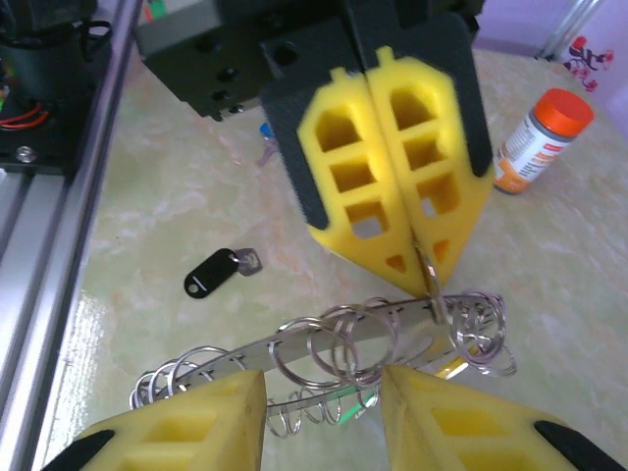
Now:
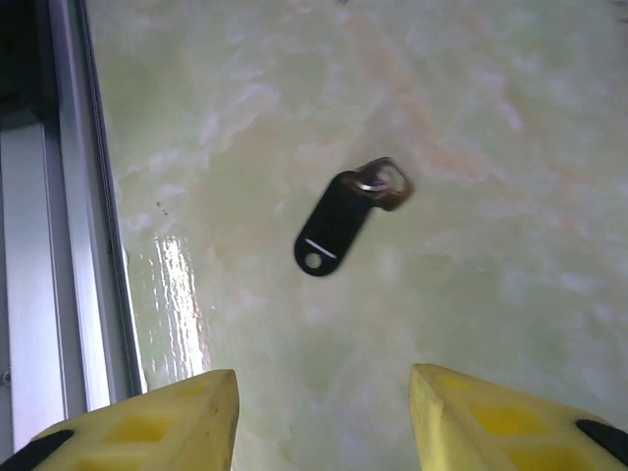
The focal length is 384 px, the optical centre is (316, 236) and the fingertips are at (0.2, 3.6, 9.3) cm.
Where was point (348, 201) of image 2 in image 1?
[224, 264]
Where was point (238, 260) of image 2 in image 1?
[152, 278]
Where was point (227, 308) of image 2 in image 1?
[136, 302]
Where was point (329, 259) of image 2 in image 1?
[202, 290]
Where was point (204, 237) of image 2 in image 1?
[137, 262]
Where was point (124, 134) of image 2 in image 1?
[111, 196]
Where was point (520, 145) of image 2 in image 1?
[326, 262]
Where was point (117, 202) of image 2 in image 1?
[93, 230]
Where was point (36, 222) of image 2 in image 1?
[37, 232]
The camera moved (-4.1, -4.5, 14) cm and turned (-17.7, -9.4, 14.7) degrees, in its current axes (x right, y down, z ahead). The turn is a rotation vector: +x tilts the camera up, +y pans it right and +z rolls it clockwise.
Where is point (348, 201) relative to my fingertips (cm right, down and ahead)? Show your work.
Match in image 1: (224, 264)
Lens distortion: small
Corrected for the turn = (224, 264) rotated by (17.7, 9.4, -14.7) degrees = (282, 160)
Disparity in x = 282 - 348 = -66 px
Pixels from centre = 282 - 316 = -34 px
Depth = (focal length * move right - pixels from centre * move ahead) / disparity = (384 * (-4.1) - (-34) * 14) / (-66) = (-1574.4 - (-476)) / (-66) = -1098.4 / (-66) = 16.6 cm
Right of the camera = (x - centre x) * depth / focal length = (348 - 316) * 16.6 / 384 = 1.4 cm
Down from the camera = (y - centre y) * depth / focal length = (201 - 236) * 16.6 / 384 = -1.5 cm
From the fingertips = (right, down, depth) - fingertips = (1.4, -1.5, 16.6) - (0.2, 3.6, 9.3) = (1.2, -5.1, 7.3) cm
Would the fingertips close on that exact spot? no
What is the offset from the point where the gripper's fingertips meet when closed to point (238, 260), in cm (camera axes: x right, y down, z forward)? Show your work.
Match in image 1: (152, 278)
Lens distortion: small
Corrected for the turn = (152, 278) rotated by (17.7, 9.4, -14.7) degrees = (222, 191)
Disparity in y = 191 - 260 = -69 px
Pixels from centre = 191 - 236 = -45 px
Depth = (focal length * move down - pixels from centre * move ahead) / disparity = (384 * (-4.5) - (-45) * 14) / (-69) = (-1728 - (-630)) / (-69) = -1098 / (-69) = 15.9 cm
Right of the camera = (x - centre x) * depth / focal length = (238 - 316) * 15.9 / 384 = -3.2 cm
Down from the camera = (y - centre y) * depth / focal length = (260 - 236) * 15.9 / 384 = 1.0 cm
From the fingertips = (right, down, depth) - fingertips = (-3.2, 1.0, 15.9) - (0.2, 3.6, 9.3) = (-3.4, -2.6, 6.6) cm
Would the fingertips close on that exact spot? no
